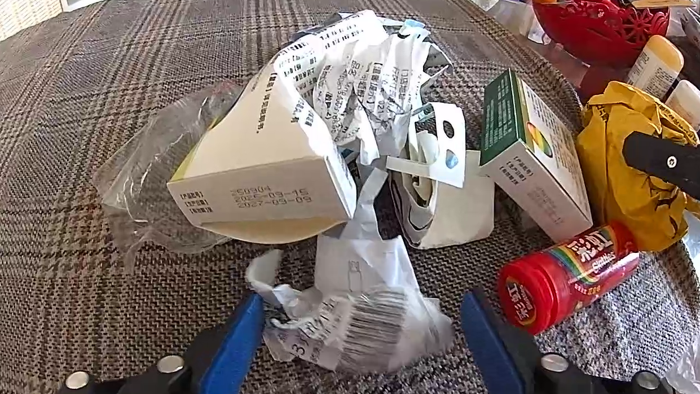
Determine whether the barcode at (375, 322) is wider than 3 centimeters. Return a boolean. False
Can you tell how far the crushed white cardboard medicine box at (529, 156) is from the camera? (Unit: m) Roughly 0.136 meters.
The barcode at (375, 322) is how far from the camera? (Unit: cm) It's 10.2 centimeters away.
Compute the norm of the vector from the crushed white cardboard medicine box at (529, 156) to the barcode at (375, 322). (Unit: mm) 93 millimeters
